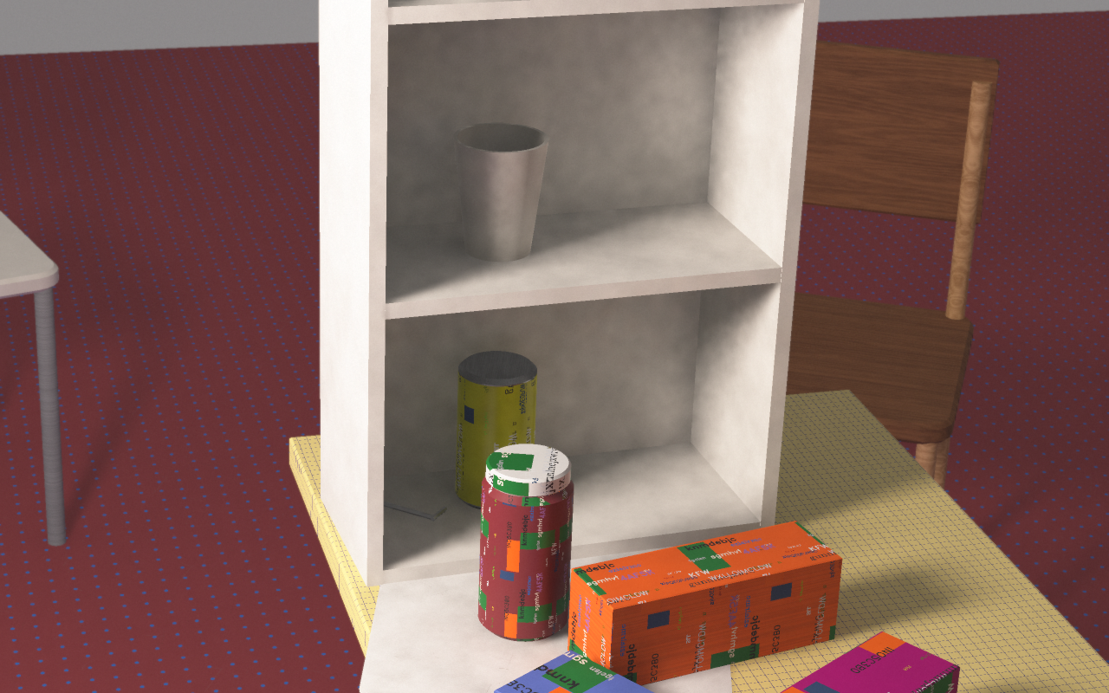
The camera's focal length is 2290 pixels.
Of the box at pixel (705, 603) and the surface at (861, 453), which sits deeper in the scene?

the surface at (861, 453)

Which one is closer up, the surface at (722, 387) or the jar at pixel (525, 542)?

the jar at pixel (525, 542)

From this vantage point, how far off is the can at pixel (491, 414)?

6.2 ft

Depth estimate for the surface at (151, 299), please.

14.8 ft

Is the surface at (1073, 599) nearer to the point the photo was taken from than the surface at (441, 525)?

no

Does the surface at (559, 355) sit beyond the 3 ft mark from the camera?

yes

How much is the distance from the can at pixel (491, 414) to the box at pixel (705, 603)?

0.9 ft

